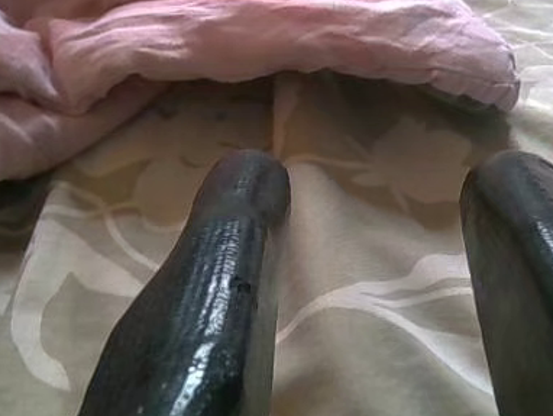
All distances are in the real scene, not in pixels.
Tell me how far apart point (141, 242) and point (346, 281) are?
0.231 ft

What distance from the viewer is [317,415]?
16.0cm

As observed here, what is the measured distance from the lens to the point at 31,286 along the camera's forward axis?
19.6cm

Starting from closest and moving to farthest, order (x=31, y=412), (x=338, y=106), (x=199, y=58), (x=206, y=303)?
(x=206, y=303), (x=31, y=412), (x=199, y=58), (x=338, y=106)

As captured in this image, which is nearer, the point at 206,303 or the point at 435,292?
the point at 206,303

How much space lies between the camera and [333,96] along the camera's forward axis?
8.71 inches

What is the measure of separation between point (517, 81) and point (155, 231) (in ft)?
0.479

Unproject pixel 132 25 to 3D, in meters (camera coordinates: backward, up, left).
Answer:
(-0.205, 0.064, 0.051)

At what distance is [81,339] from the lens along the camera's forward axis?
0.604 ft

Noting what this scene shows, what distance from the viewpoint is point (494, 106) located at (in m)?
0.219

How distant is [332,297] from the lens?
0.589 ft

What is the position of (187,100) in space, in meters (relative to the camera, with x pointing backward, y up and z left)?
(-0.230, 0.042, 0.035)

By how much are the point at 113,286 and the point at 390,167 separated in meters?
0.102

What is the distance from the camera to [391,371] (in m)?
0.166

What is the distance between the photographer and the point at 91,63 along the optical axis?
0.206 meters

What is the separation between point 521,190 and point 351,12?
133 mm

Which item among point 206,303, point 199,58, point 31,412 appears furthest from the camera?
point 199,58

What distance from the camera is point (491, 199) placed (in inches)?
3.31

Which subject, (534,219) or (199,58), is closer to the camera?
(534,219)

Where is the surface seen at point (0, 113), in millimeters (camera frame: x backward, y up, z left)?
(-201, 32, 92)

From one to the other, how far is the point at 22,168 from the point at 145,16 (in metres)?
0.068

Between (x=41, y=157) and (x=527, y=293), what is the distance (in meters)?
0.184

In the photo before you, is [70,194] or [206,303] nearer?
[206,303]
